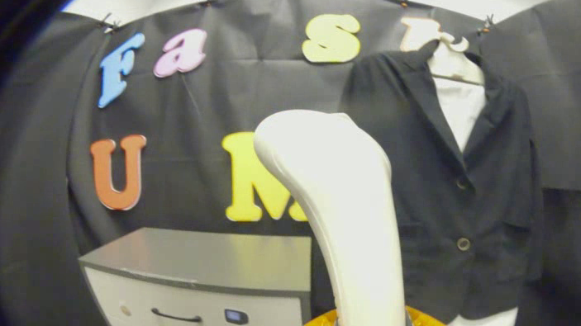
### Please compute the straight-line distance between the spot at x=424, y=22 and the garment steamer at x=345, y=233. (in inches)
36.0

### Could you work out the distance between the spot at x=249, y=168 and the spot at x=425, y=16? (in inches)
31.3

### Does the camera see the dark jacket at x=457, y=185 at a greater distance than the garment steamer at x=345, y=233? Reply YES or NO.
YES.

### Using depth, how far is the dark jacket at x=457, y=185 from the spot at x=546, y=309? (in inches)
18.7

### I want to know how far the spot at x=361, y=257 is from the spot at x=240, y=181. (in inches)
25.0

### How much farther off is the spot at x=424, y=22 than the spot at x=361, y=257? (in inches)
23.3

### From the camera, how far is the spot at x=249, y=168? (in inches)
28.1

